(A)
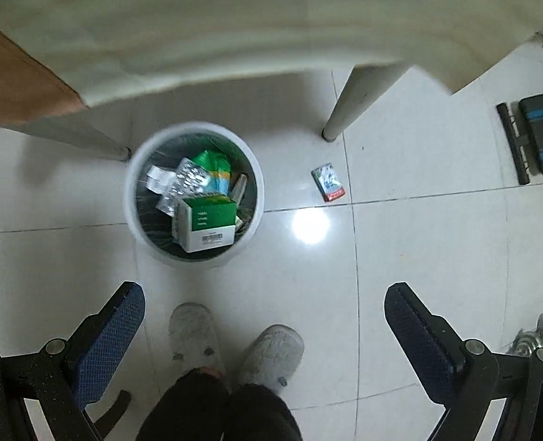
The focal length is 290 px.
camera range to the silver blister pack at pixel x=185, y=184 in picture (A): 53.4 centimetres
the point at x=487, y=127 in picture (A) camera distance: 77.9 centimetres
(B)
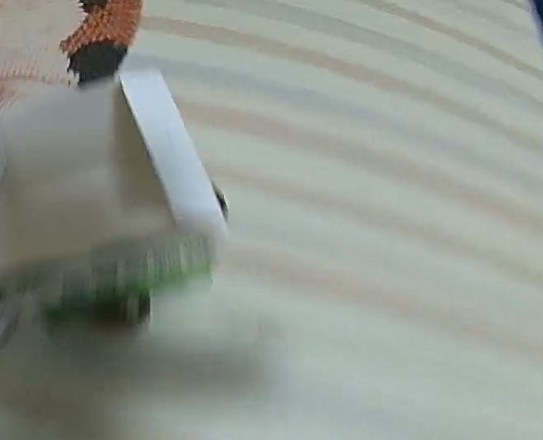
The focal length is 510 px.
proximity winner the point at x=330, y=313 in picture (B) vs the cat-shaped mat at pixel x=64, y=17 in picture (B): the point at x=330, y=313 in picture (B)
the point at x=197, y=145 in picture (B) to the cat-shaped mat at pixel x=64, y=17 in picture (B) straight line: 14.7 centimetres
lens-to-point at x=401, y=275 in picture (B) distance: 30.7 centimetres
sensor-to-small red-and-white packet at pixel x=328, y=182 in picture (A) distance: 73.0 centimetres
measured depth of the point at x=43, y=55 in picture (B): 32.2 centimetres
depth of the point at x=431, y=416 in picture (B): 27.9 centimetres
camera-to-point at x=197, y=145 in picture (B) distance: 31.3 centimetres
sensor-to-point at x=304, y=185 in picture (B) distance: 31.6 centimetres
